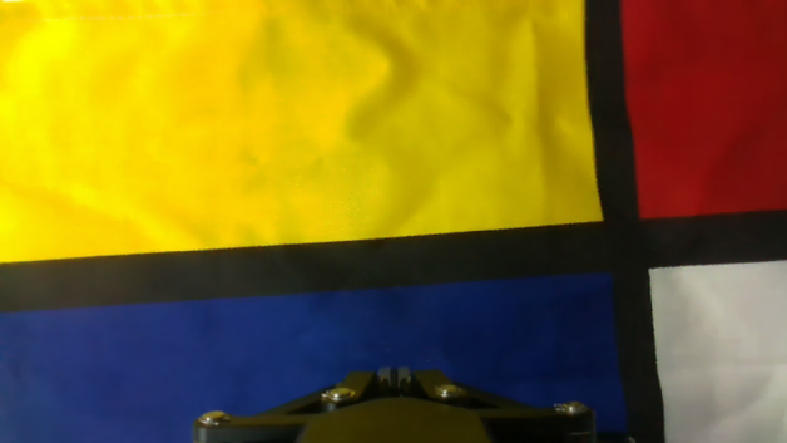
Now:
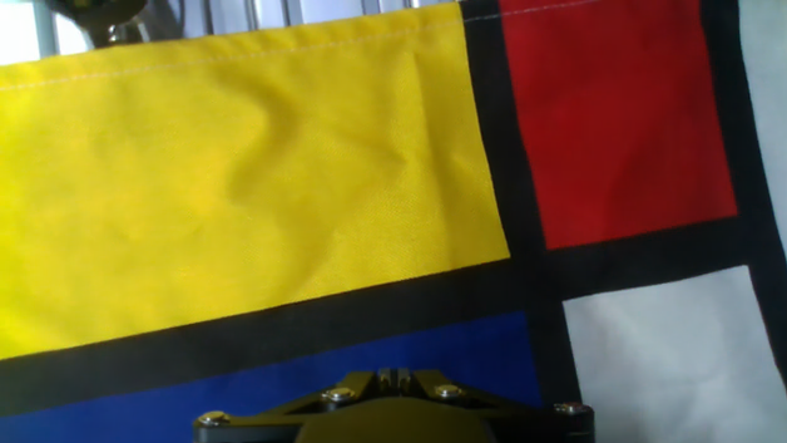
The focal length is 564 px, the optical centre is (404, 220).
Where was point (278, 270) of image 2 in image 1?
[385, 206]
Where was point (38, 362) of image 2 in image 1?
[167, 260]
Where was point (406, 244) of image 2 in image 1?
[504, 197]
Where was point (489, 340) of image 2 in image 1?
[572, 297]
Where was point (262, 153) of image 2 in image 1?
[383, 99]
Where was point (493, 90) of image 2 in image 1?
[603, 63]
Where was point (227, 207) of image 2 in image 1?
[346, 144]
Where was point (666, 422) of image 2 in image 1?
[737, 398]
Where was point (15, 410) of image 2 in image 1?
[141, 300]
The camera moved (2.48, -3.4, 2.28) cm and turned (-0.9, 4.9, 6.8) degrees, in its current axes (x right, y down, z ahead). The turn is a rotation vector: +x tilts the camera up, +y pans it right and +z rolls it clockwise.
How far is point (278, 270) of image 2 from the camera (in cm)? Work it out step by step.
Same point in image 1: (385, 206)
Lens distortion: small
Without the rotation = (385, 206) rotated by (0.9, -4.9, -6.8) degrees = (334, 202)
Parallax in y = 202 - 270 = -68 px
Pixels from centre = 202 - 220 = -18 px
Depth = (focal length × move down - pixels from centre × move ahead) / parallax = (564 × (-3.4) - (-18) × 2.28) / (-68) = (-1917.6 - (-41.04)) / (-68) = -1876.56 / (-68) = 27.6 cm
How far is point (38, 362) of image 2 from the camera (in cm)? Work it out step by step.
Same point in image 1: (167, 260)
Lens distortion: small
Without the rotation = (167, 260) rotated by (0.9, -4.9, -6.8) degrees = (115, 284)
Parallax in y = 284 - 362 = -78 px
Pixels from centre = 284 - 220 = 64 px
Depth = (focal length × move down - pixels from centre × move ahead) / parallax = (564 × (-3.4) - 64 × 2.28) / (-78) = (-1917.6 - 145.92) / (-78) = -2063.52 / (-78) = 26.5 cm
